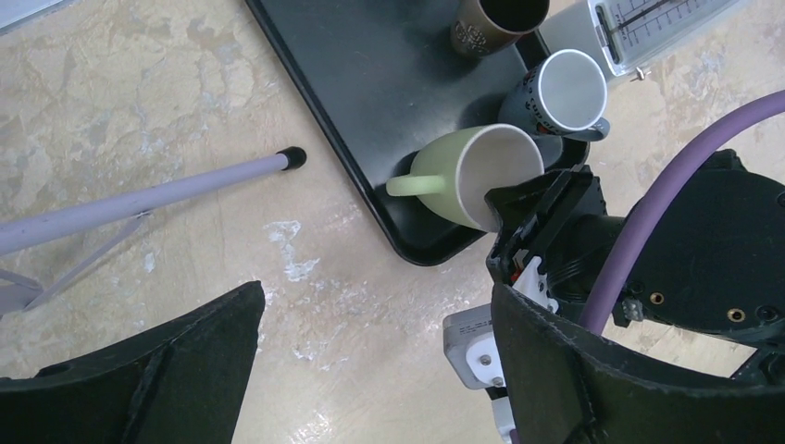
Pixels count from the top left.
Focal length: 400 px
In OpenGL-style texture coordinates with v = 0 at the bottom of the image, which has the smaller v, the light green mug located at <480, 159> or the brown mug located at <475, 27>? Answer: the light green mug
Taking the top-left corner as the origin, which would have the minimum y pixel coordinate, the brown mug located at <475, 27> or the white mug located at <563, 106>? Answer: the brown mug
